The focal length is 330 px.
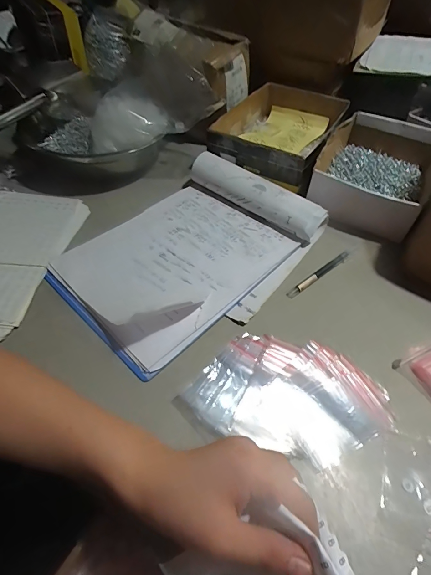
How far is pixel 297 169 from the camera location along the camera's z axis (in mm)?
513

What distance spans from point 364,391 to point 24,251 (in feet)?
1.539

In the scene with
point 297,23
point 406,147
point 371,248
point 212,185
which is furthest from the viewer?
point 297,23

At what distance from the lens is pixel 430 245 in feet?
1.366

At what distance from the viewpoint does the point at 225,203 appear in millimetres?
532

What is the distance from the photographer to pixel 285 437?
1.015 ft

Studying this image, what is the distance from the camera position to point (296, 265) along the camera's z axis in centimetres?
45.2

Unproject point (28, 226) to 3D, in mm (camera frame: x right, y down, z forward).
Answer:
(-286, -94, 511)

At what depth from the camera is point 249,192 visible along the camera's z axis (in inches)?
19.56

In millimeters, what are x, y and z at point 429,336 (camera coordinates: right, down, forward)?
(243, 56, 378)

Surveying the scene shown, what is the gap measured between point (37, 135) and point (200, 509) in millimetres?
782

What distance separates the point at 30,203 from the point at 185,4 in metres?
0.724

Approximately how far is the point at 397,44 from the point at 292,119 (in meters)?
0.280

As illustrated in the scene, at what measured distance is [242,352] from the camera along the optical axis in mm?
364

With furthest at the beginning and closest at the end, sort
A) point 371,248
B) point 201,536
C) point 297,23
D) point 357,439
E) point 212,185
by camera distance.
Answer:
point 297,23, point 212,185, point 371,248, point 357,439, point 201,536

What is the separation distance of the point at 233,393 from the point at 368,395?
0.137 metres

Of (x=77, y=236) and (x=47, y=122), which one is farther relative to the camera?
(x=47, y=122)

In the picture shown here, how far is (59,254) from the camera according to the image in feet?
1.516

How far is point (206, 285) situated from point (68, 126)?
473 millimetres

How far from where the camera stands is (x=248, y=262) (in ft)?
1.464

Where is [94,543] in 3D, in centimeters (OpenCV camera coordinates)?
(-13.0, 27.7, 36.0)

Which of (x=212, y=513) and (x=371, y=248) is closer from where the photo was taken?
(x=212, y=513)

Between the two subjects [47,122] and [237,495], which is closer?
[237,495]
